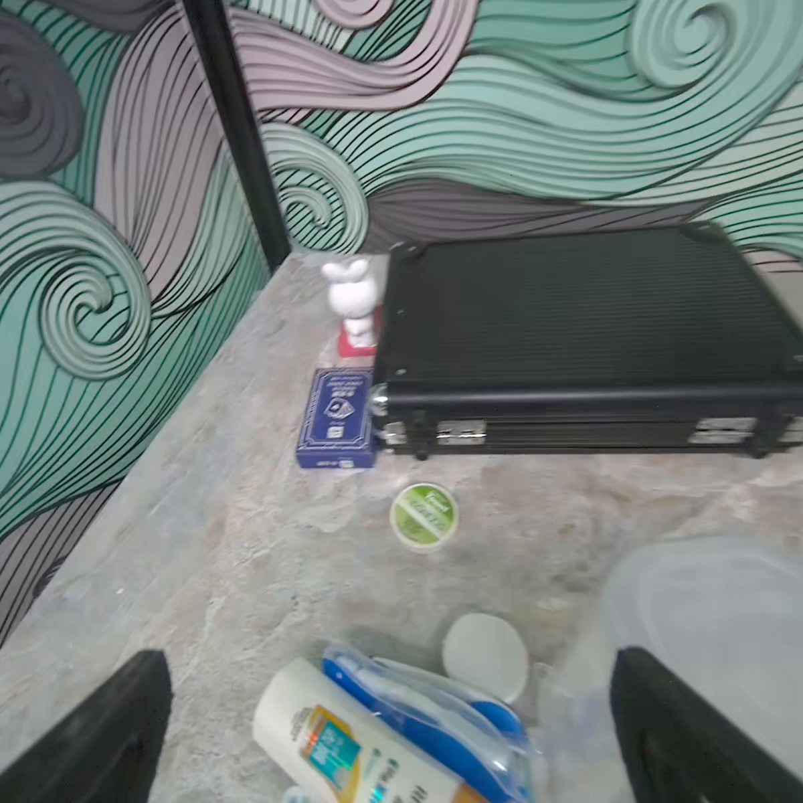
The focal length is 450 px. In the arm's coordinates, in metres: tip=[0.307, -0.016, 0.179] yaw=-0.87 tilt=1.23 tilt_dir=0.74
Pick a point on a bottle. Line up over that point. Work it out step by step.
Bottle: pixel (344, 757)
Spot straight below the gripper: (421, 767)
Gap right in the picture ≈ -0.034 m
Gap up in the picture ≈ 0.005 m
Picture right, in the arm's axes = (cos(yaw), sin(yaw)) = (cos(-0.87), sin(-0.87)) = (0.645, -0.764)
Picture up, in the arm's axes = (-sin(yaw), cos(yaw)) = (0.764, 0.645)
Move = gap right × picture right + gap up × picture up = -0.034 × (0.645, -0.764) + 0.005 × (0.764, 0.645) = (-0.018, 0.029) m
New position = tip + move = (0.307, -0.016) + (-0.018, 0.029) = (0.289, 0.013) m
Distance to move = √((-0.018)² + 0.029²) = 0.034 m
Already lined up (within 0.02 m)? 0.034 ≥ 0.02, so no
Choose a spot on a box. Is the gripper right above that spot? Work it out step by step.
Box: pixel (336, 436)
Spot straight below the gripper: (421, 767)
Gap right in the picture ≈ -0.057 m
Gap up in the picture ≈ 0.199 m
Picture right, in the arm's axes = (cos(yaw), sin(yaw)) = (cos(-0.87), sin(-0.87)) = (0.645, -0.764)
Picture up, in the arm's axes = (-sin(yaw), cos(yaw)) = (0.764, 0.645)
Move = gap right × picture right + gap up × picture up = -0.057 × (0.645, -0.764) + 0.199 × (0.764, 0.645) = (0.115, 0.172) m
New position = tip + move = (0.307, -0.016) + (0.115, 0.172) = (0.422, 0.156) m
Distance to move = √(0.115² + 0.172²) = 0.207 m
Lined up (within 0.02 m)? 0.207 ≥ 0.02, so no
